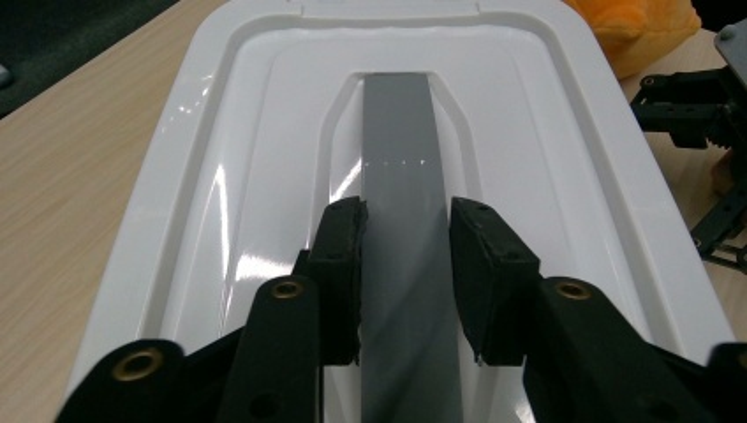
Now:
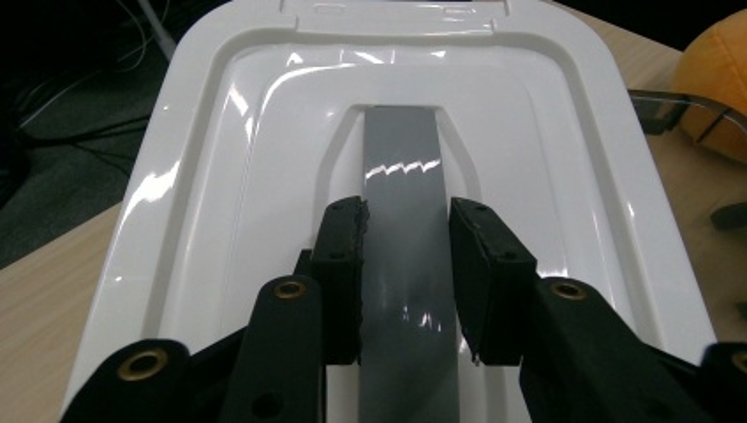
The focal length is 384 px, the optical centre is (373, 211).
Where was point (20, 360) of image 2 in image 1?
out of view
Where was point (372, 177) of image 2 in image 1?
moved
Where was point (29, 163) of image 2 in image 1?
out of view
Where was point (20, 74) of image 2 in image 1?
out of view
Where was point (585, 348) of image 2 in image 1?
on the gripper
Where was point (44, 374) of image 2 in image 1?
out of view
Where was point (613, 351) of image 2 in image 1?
on the gripper
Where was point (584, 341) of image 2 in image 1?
on the gripper
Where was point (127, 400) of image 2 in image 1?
on the gripper
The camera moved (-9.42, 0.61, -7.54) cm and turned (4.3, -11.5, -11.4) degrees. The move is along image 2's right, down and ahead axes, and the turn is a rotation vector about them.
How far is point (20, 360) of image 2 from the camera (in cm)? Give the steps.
In image 1: out of view, so can't triangulate
Estimated depth ≈ 31.4 cm
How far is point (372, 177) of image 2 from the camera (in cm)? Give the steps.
In image 1: it moved, so can't triangulate
Estimated depth ≈ 13.0 cm
